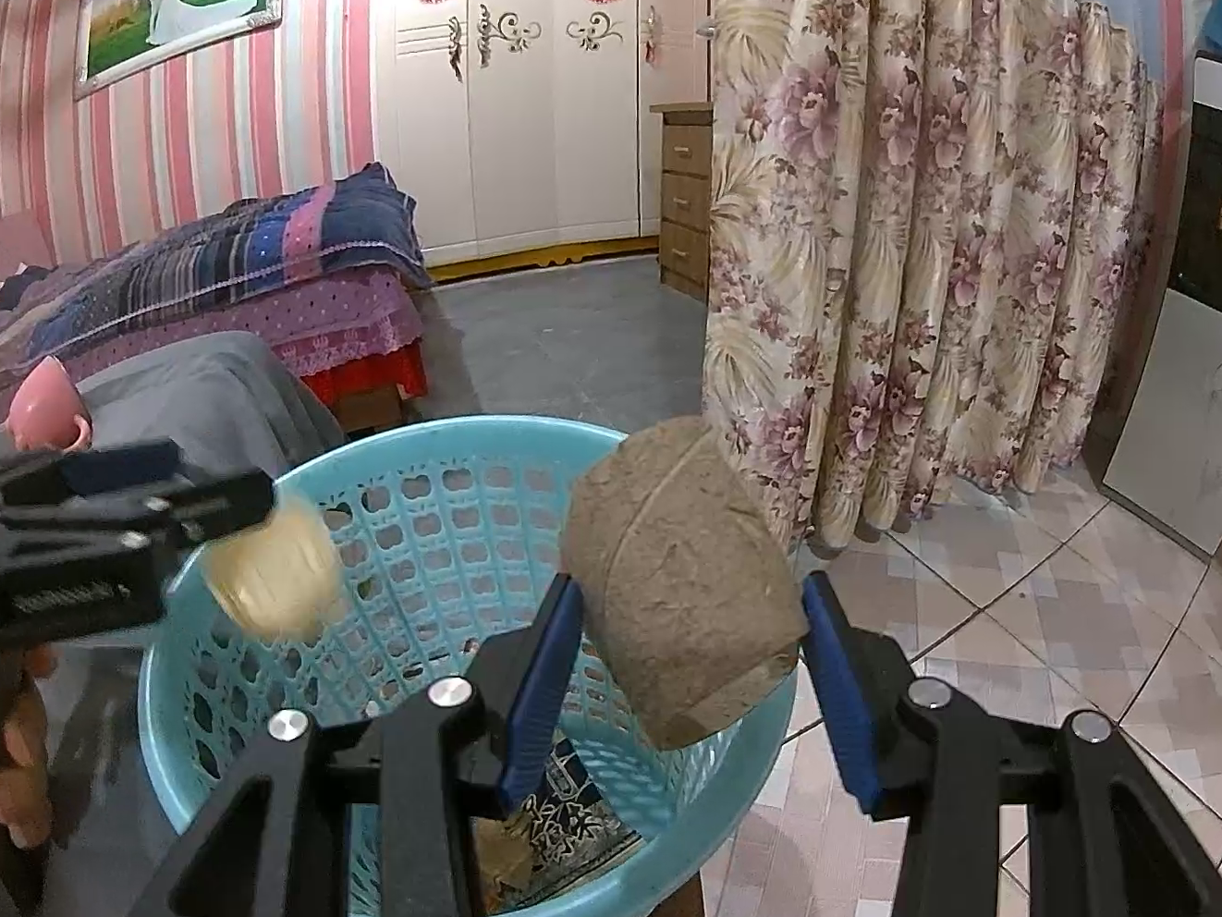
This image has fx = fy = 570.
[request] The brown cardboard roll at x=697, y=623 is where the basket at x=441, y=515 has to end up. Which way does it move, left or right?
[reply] right
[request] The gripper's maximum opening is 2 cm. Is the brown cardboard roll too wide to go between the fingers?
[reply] yes
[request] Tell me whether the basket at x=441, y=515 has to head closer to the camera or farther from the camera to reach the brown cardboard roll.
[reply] closer
